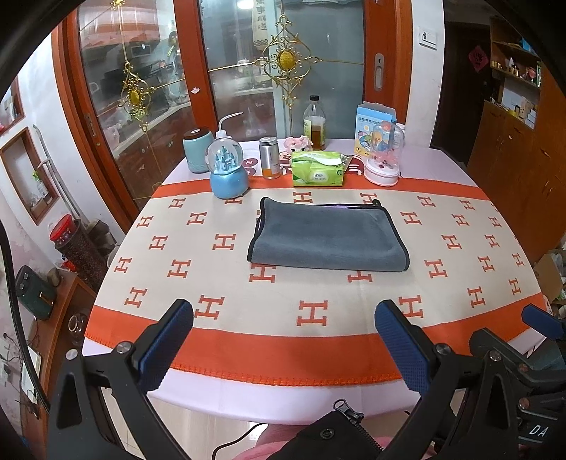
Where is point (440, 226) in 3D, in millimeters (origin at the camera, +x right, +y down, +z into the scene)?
(396, -34, 437)

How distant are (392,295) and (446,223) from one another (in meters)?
0.290

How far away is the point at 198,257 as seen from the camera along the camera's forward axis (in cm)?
42.4

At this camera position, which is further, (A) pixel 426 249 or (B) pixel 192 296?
(A) pixel 426 249

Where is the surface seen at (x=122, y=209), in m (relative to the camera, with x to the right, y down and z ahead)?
(-1.035, -0.199, 1.131)

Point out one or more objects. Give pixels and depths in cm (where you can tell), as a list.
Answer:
- grey towel (329, 235): 42.5 cm
- blue snow globe (227, 169): 50.9 cm
- metal can (269, 156): 55.7 cm
- carton (372, 121)
- pink glass-dome toy (383, 155)
- green tissue pack (317, 172): 52.4 cm

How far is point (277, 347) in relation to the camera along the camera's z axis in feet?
0.970

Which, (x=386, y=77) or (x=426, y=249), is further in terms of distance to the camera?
(x=386, y=77)

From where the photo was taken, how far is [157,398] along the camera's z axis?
0.768 feet

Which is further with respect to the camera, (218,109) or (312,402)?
(218,109)

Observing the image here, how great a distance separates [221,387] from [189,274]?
0.738 ft

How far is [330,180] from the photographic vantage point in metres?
0.535

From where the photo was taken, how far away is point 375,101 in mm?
683

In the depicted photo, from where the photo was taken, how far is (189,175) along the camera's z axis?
66.6 cm

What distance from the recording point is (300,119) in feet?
2.618

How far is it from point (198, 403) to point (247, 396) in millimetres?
76

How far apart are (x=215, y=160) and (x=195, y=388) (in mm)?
470

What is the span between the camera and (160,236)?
47.6cm
